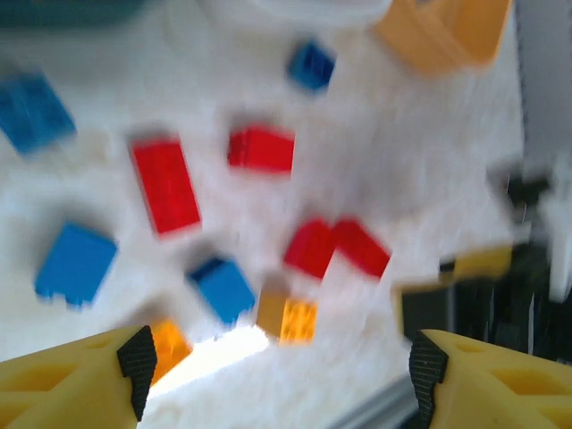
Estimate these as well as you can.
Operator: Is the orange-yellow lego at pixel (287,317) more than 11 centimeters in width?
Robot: no
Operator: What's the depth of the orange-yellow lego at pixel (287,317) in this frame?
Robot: approx. 26 centimeters
